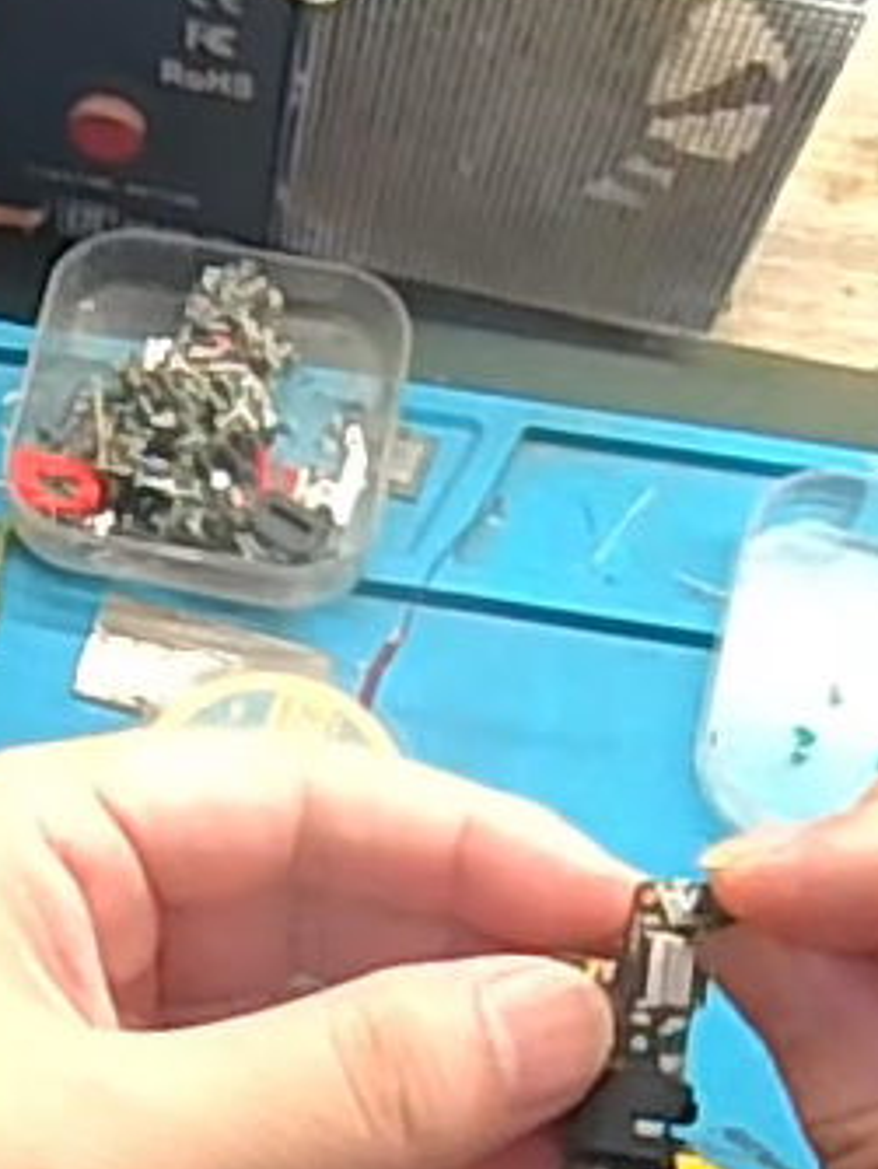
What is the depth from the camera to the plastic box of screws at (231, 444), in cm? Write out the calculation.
Edge pixels: (20, 380), (393, 455)
Real size parallel to the image plane ≈ 6.4 cm
Size in pixels = √((393 − 20)² + (455 − 380)²) = 380 px
Focal length ≈ 1980 px
Distance from the camera = focal length × real size ÷ size in pixels = 1980 × 6.4 ÷ 380 = 33.3 cm
